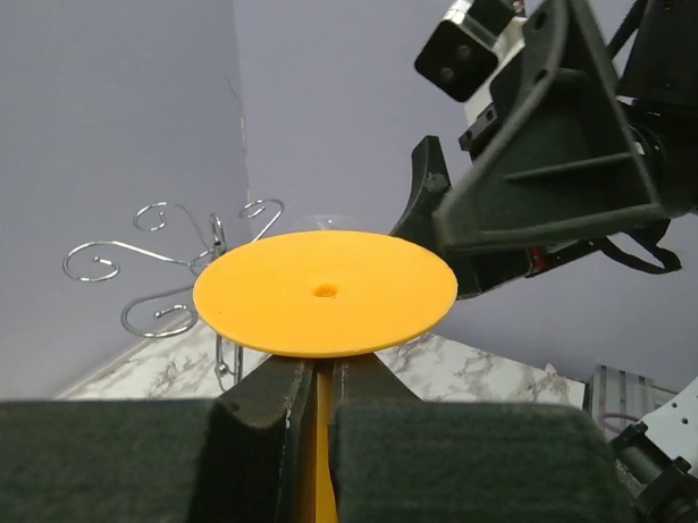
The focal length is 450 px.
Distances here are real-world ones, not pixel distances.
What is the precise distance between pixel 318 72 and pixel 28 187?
48.3 cm

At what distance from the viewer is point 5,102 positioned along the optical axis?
53.5cm

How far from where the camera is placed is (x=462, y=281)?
24.0 cm

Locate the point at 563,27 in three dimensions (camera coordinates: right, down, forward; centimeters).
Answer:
(8.4, -9.2, 17.3)

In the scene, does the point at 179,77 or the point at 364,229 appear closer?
the point at 179,77

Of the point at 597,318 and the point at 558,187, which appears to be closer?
the point at 558,187

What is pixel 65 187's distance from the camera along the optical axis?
626 mm

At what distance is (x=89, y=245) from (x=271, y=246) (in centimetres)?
62.1

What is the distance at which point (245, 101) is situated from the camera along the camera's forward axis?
888 mm

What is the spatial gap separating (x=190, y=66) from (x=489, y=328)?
2.339 ft

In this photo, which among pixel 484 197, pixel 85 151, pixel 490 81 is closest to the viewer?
pixel 484 197

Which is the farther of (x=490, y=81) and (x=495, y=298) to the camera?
(x=495, y=298)

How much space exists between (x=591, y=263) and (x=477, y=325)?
0.23 m

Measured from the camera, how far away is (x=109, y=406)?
0.110ft

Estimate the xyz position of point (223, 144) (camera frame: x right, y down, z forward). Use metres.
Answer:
(-0.248, -0.231, 0.880)

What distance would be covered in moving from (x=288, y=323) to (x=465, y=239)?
0.07 metres

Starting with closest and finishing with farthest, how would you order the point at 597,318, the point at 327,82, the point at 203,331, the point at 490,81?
the point at 490,81 → the point at 597,318 → the point at 327,82 → the point at 203,331

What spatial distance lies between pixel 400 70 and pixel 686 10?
0.55 m

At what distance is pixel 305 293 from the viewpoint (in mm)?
121

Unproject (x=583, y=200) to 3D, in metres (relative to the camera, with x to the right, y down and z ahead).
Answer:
(0.088, -0.023, 0.165)

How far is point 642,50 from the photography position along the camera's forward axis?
0.23 metres

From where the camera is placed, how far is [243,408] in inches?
2.87

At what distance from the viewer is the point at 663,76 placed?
0.22 metres
